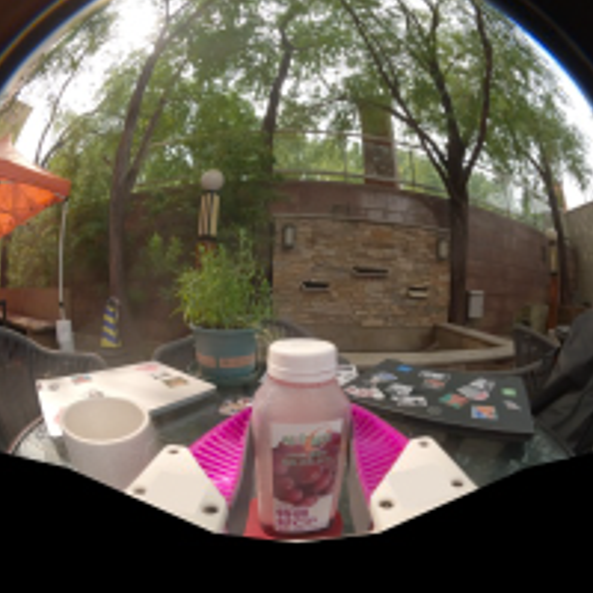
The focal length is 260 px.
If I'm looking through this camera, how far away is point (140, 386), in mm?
365 millimetres.

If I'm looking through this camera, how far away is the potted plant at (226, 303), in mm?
475 millimetres.

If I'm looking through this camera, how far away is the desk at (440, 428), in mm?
276 millimetres.

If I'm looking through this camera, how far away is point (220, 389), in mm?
429 millimetres.

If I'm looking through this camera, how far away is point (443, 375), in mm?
465 millimetres.

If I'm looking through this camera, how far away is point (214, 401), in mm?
383 millimetres.

